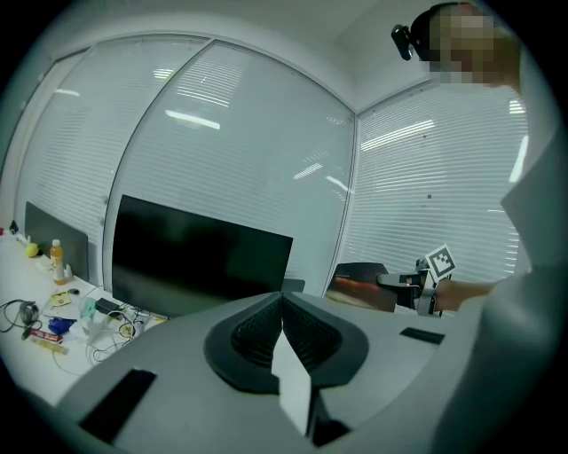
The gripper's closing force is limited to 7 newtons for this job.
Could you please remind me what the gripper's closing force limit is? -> 7 newtons.
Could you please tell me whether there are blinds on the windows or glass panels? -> Yes, there are blinds visible on the glass panels.
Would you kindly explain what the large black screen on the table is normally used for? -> It is normally used for displaying images, video or other output from a computer.
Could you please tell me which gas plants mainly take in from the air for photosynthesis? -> Carbon dioxide.
From where this photo was taken, how far away is the monitor near (200,257)? No need to be exact. Say it as you would aloud. -> thirty-seven centimetres
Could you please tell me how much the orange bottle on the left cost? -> Sorry, the photo can't show its price.
